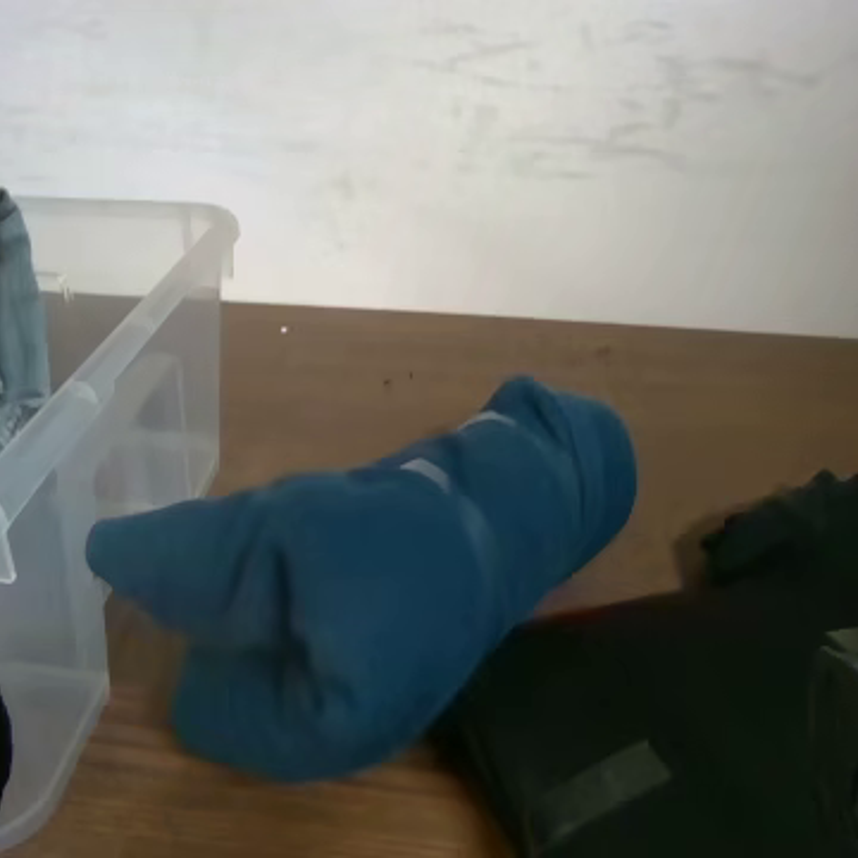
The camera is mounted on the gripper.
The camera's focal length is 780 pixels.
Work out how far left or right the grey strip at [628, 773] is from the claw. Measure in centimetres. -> 7.0 centimetres to the right
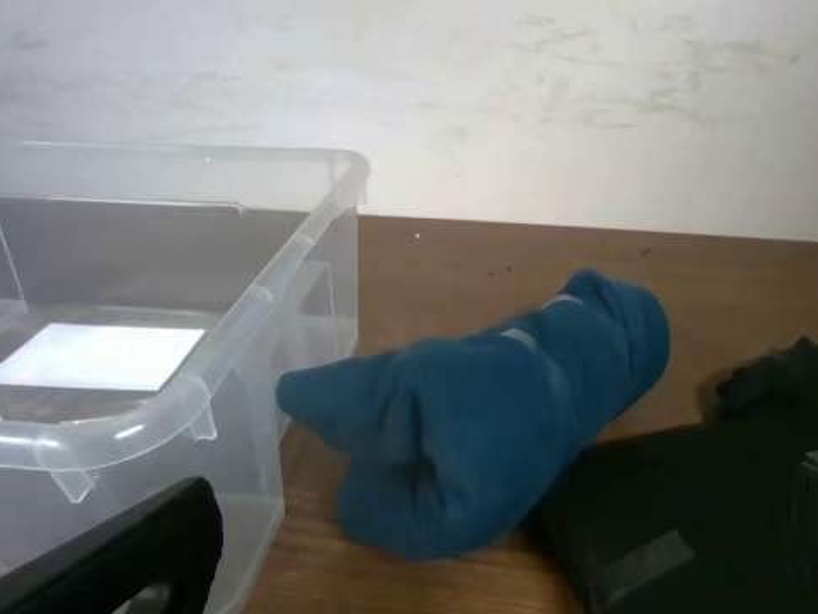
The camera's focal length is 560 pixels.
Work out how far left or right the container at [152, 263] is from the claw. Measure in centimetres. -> 25.9 centimetres to the left
